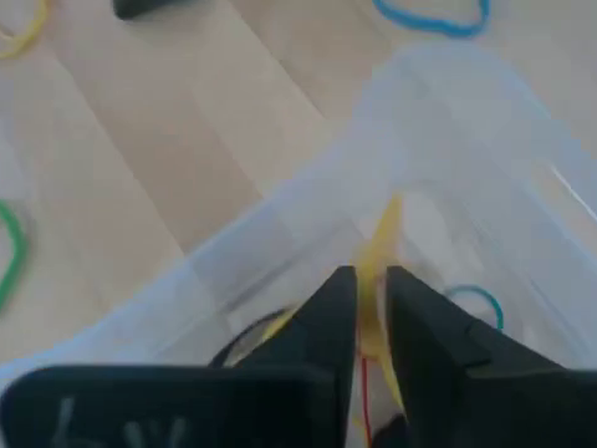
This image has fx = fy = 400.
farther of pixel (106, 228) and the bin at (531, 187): Pixel (106, 228)
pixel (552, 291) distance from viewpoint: 15.6 cm
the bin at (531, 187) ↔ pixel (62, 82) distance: 24.5 cm
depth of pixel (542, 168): 16.4 cm
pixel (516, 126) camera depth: 16.9 cm
